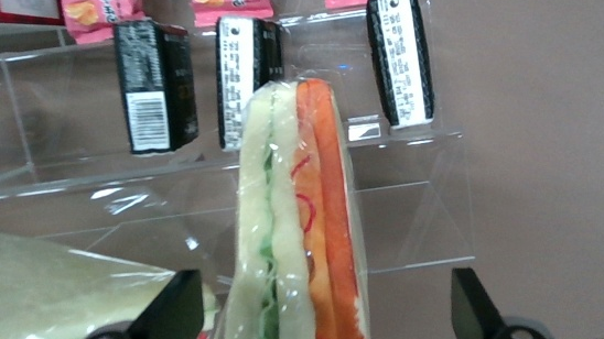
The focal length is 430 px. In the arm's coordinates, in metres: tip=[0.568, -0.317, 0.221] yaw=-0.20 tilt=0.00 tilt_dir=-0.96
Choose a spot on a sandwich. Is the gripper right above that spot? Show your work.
Sandwich: at (303, 248)
Spot straight below the gripper: (332, 260)
Error right in the image: about -0.011 m
Error up in the image: about 0.003 m
Image right, in the arm's axes = (cos(yaw), sin(yaw)) = (cos(-0.20), sin(-0.20)) = (0.980, -0.199)
Image up, in the arm's axes = (-sin(yaw), cos(yaw)) = (0.199, 0.980)
Move = error right * image right + error up * image up = -0.011 * (0.980, -0.199) + 0.003 * (0.199, 0.980) = (-0.010, 0.005) m
New position = tip + move = (0.568, -0.317) + (-0.010, 0.005) = (0.558, -0.312) m
Length of the move = sqrt((-0.010)^2 + 0.005^2) = 0.011 m
Lined up (within 0.02 m)? 0.011 < 0.02, so yes
